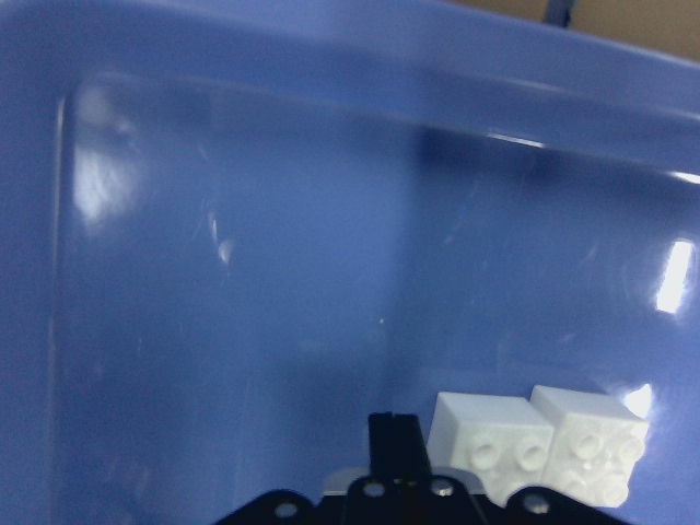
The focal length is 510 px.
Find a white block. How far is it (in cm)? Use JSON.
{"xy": [492, 436], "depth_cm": 15.2}
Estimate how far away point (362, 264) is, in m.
0.153
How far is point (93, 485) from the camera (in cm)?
15.4
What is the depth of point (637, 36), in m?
0.153
